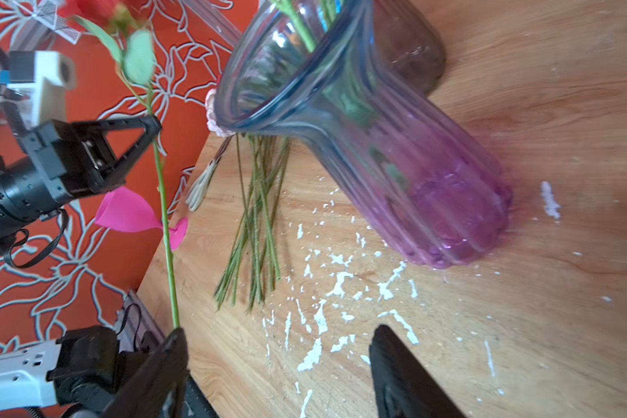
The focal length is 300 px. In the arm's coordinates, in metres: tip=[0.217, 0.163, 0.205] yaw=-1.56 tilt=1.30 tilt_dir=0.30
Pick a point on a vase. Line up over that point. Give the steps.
Vase: pixel (418, 176)
Where the gripper would land: (485, 390)
Offset right in the picture: about 0.036 m (as if seen from straight overhead; perspective puts the point's pixel left of the landing spot)
Offset up in the picture: about 0.091 m
Picture right, in the arm's axes = (cos(yaw), sin(yaw)) = (cos(-1.56), sin(-1.56)) = (0.011, -1.000)
Picture up, in the arm's axes = (-sin(yaw), cos(yaw)) = (1.000, 0.011)
Move = offset right * picture right + offset up * picture up = 0.036 * (0.011, -1.000) + 0.091 * (1.000, 0.011) = (0.091, -0.035) m
Goal = tip + move = (0.217, 0.163) + (0.091, -0.035) = (0.308, 0.128) m
Length of the move = sqrt(0.091^2 + (-0.035)^2) = 0.097 m
Lined up before moving (within 0.02 m)? 0.097 >= 0.02, so no
